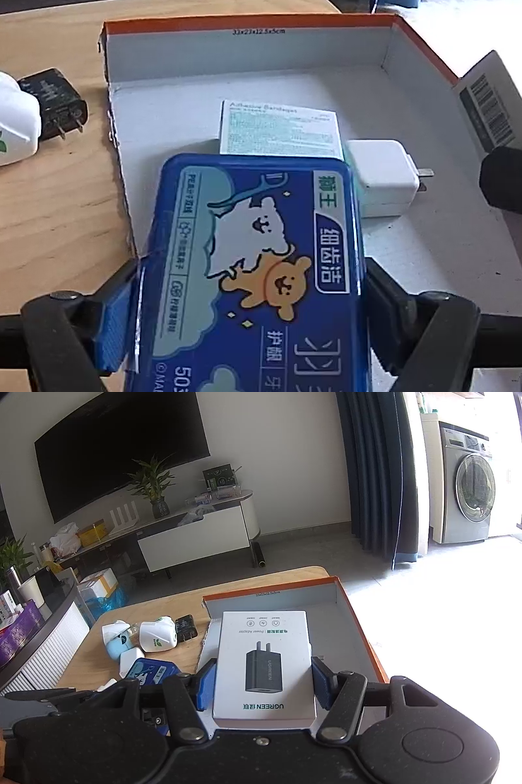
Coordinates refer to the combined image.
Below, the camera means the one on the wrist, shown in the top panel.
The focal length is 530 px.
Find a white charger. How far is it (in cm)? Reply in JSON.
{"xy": [385, 177], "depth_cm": 27.7}
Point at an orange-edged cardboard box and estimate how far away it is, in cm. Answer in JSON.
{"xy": [253, 24], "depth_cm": 35.9}
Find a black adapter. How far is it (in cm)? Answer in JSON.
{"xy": [56, 102], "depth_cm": 30.4}
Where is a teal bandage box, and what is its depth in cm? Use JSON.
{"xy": [278, 127], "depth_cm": 29.2}
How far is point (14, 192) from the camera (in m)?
0.275
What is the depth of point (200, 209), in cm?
13.6
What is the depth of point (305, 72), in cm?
38.8
